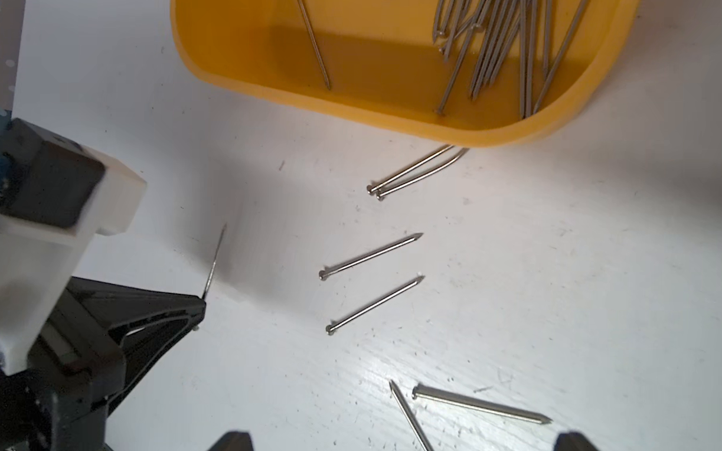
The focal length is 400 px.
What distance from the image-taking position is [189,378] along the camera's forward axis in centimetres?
33.6

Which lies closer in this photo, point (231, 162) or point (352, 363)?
point (352, 363)

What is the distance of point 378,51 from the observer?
0.791ft

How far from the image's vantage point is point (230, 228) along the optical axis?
1.024ft

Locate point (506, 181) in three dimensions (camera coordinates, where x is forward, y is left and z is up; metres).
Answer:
(0.203, -0.078, 0.022)

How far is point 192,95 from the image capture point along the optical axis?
13.26 inches

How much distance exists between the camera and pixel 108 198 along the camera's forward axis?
0.179m

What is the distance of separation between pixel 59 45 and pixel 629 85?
53.2 centimetres

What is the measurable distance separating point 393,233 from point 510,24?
0.123 meters

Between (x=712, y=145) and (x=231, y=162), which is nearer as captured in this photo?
(x=712, y=145)

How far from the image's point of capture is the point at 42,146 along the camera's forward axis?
160mm

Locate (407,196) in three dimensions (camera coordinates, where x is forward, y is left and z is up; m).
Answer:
(0.234, -0.029, 0.016)

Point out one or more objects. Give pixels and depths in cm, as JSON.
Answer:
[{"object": "storage box", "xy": [226, 59], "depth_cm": 25.7}, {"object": "loose nails", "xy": [371, 254], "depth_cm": 24.6}]

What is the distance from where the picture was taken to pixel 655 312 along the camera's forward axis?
0.167m

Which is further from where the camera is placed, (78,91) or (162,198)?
(78,91)

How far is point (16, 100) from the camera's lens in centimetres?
50.2

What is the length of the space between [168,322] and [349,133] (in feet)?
0.495

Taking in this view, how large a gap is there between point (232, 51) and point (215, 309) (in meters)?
0.177
